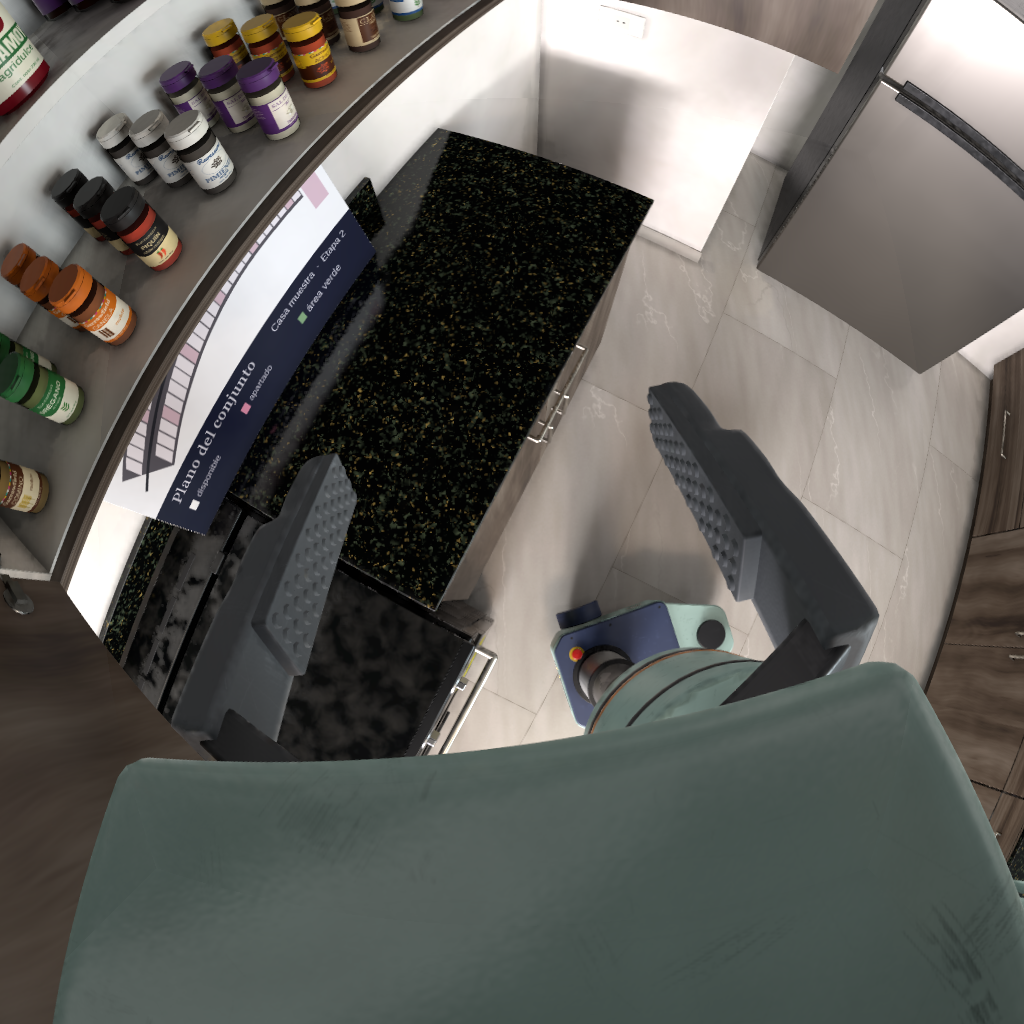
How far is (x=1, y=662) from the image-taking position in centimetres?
25.6

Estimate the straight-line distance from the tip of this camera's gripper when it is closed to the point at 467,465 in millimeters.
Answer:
877

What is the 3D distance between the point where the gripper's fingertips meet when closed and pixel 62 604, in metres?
0.520

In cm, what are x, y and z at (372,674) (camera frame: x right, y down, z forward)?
(-26.5, 30.9, 94.6)

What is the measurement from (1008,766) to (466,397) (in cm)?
204.8

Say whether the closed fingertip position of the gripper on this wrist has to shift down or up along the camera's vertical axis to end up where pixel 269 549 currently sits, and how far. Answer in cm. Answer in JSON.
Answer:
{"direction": "down", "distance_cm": 2.5}

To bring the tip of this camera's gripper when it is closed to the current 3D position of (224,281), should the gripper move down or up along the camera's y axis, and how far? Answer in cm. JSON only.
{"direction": "up", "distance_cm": 23.0}

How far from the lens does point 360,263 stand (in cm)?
106.2

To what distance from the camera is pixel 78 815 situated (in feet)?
0.710

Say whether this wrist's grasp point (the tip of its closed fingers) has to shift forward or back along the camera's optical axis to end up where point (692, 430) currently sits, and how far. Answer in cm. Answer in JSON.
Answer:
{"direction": "back", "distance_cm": 2.9}

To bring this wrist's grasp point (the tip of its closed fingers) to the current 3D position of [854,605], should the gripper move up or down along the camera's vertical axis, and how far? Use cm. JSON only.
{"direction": "down", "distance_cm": 3.0}

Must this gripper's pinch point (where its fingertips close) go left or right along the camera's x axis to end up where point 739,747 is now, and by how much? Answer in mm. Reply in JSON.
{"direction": "right", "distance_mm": 22}

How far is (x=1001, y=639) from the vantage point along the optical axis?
134.8cm

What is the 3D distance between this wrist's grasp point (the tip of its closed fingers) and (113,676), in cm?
46.5

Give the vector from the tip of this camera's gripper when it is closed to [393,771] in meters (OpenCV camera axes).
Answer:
(-0.006, 0.040, -0.092)

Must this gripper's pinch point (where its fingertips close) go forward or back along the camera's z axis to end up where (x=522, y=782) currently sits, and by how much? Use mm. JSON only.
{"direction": "back", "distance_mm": 95}

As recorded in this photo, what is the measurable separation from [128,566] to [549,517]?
4.532 ft

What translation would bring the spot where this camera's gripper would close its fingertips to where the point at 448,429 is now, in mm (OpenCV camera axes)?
(-120, -144, 882)

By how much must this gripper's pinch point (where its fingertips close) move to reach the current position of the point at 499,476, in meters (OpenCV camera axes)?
(-0.019, -0.050, 0.866)

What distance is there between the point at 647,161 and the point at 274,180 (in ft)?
5.658
